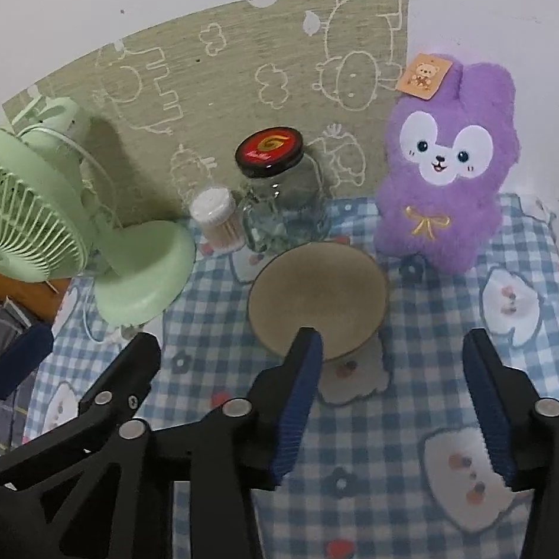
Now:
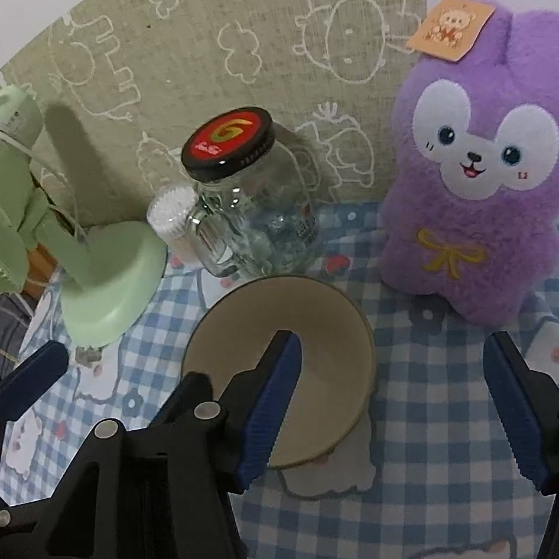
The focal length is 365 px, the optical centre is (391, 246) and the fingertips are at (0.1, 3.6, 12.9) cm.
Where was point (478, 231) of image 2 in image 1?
[444, 206]
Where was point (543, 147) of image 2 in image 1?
[483, 150]
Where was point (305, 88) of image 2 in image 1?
[318, 113]
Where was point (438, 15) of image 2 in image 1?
[415, 67]
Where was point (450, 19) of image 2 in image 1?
[423, 70]
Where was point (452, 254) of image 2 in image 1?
[428, 222]
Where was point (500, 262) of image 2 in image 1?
[459, 225]
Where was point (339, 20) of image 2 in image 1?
[347, 67]
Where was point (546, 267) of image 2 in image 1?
[491, 228]
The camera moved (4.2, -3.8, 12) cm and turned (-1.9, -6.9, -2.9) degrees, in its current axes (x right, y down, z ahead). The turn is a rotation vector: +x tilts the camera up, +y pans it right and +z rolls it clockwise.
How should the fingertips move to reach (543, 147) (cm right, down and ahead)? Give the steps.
In image 1: (483, 150)
Lens distortion: too large to triangulate
Depth by eye ≈ 18.9 cm
Right of the camera ≈ 8.6 cm
Down from the camera ≈ -5.6 cm
Offset = (right, down, depth) − fingertips = (8.6, -5.6, 18.9) − (0.1, 3.6, 12.9) = (8.5, -9.2, 6.0) cm
Between the fingers? no
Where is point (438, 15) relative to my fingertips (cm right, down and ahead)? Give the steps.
In image 1: (415, 67)
Lens distortion: too large to triangulate
Depth by eye ≈ 19.7 cm
Right of the camera ≈ 3.0 cm
Down from the camera ≈ -14.7 cm
Offset = (right, down, depth) − fingertips = (3.0, -14.7, 19.7) − (0.1, 3.6, 12.9) = (2.9, -18.3, 6.8) cm
Between the fingers? no
